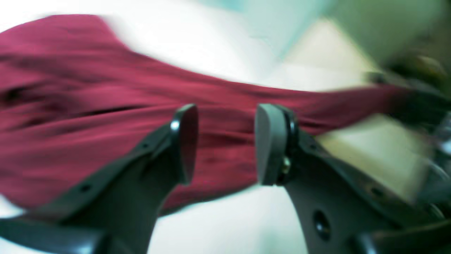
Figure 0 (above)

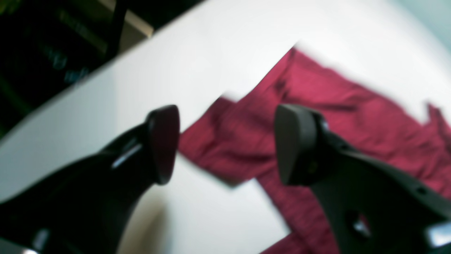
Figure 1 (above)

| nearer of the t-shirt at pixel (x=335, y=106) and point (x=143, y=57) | point (x=143, y=57) |
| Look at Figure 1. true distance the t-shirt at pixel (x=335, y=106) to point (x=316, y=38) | 5.7 inches |
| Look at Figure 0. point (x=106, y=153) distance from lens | 7.9 inches |
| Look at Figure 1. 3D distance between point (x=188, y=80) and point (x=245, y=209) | 6.8 inches |
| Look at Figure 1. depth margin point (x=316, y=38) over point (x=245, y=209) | 5.8 inches |
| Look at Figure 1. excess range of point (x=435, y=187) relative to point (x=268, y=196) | 2.2 inches |
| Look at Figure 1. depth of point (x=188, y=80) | 9.9 inches |
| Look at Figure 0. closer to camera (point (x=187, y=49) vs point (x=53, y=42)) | point (x=53, y=42) |
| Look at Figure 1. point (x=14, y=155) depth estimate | 6.9 inches |
